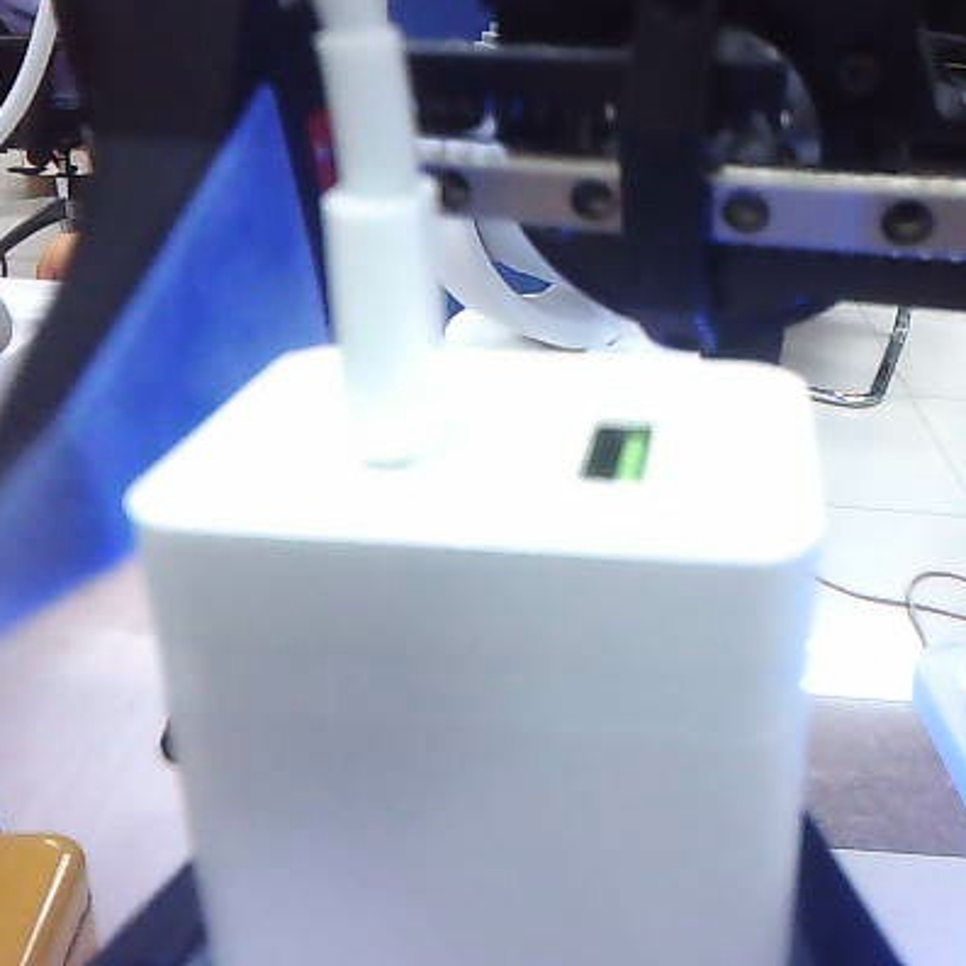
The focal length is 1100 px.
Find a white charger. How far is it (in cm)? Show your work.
Position in the image: (483, 650)
Edge pixels: (161, 653), (806, 653)
Span in the image = 806 - 161 = 645 px
Physical span ≈ 3.9 cm
Depth = focal length · physical span / span in the image = 1100 · 3.9 / 645 = 6.7 cm
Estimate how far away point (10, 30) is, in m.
2.71
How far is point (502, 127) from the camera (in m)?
0.15
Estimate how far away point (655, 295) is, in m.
0.15
